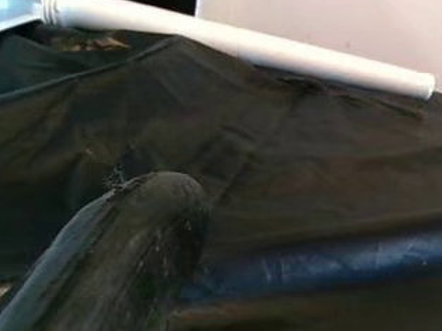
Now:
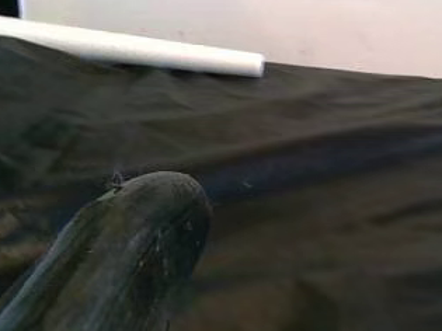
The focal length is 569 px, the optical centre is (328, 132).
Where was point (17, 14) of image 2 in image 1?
[193, 12]
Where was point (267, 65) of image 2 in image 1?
[436, 94]
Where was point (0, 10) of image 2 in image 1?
[179, 7]
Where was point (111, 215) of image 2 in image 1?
on the gripper
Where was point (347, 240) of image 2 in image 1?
out of view
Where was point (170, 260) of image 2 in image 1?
on the gripper
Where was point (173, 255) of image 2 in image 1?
on the gripper
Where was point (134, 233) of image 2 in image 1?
on the gripper
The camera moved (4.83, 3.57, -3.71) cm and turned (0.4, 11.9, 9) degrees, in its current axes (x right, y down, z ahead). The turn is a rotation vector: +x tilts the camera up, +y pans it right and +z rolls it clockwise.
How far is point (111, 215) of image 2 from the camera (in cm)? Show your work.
Match in image 1: it moves with the camera, so can't triangulate
Depth by eye ≈ 7.5 cm
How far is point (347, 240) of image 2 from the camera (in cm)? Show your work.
Match in image 1: out of view, so can't triangulate
Depth by eye ≈ 28.7 cm
